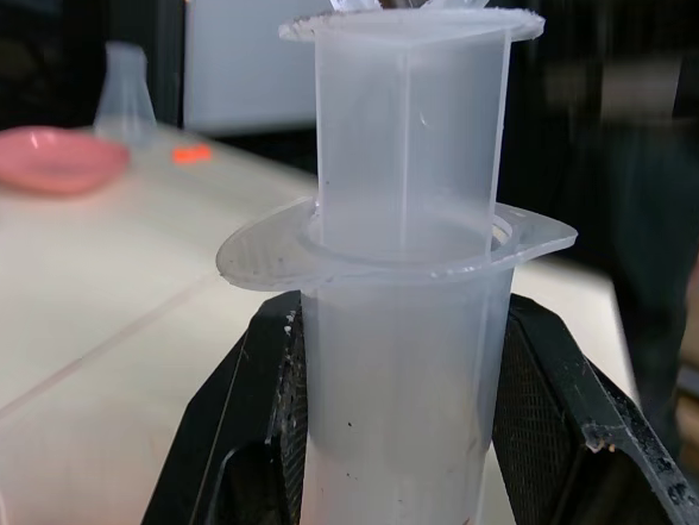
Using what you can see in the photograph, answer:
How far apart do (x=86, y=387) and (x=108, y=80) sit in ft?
1.752

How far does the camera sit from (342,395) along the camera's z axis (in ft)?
0.264

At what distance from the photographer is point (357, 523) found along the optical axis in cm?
8.9

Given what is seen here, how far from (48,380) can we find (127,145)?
49.4 cm

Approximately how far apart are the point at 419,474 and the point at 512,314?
0.033 m

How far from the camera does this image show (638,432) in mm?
60

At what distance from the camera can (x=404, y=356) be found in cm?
7.4

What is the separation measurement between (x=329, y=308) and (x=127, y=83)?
2.376ft

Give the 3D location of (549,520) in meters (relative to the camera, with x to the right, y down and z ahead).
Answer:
(0.028, 0.036, 0.064)

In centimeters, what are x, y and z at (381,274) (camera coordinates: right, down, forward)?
(0.5, 0.2, 7.1)

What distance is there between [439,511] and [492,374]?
0.029m

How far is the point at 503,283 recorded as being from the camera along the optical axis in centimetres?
7.4

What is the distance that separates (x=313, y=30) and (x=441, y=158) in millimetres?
27

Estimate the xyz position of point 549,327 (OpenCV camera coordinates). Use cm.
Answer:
(3.2, 1.1, 7.5)

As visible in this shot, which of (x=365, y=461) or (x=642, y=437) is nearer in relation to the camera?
(x=642, y=437)

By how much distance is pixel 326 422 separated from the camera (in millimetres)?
85

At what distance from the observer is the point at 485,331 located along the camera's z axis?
75 mm

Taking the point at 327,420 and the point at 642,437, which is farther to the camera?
the point at 327,420

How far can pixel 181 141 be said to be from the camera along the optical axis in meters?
0.786

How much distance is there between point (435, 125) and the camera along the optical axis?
70 millimetres
